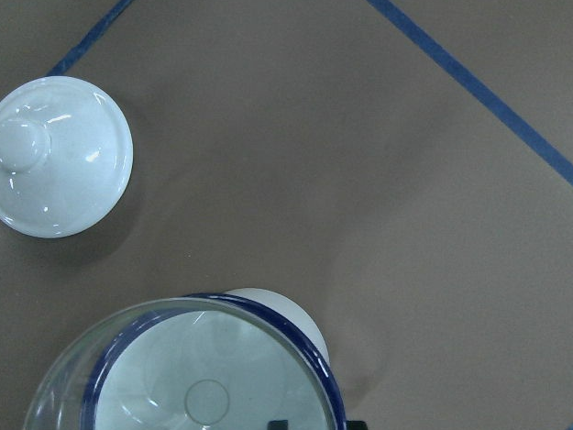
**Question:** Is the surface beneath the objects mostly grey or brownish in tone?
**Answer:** Yes, it is.

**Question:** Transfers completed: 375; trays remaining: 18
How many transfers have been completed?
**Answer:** 375 transfers

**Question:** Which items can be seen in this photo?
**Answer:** A white knobbed lid-like object, a white round vessel with a dark blue rim, a clear curved edge, and blue lines on a grey surface

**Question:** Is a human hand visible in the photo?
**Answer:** No, there is none.

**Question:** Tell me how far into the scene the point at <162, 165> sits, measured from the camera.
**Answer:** 28.4 centimetres

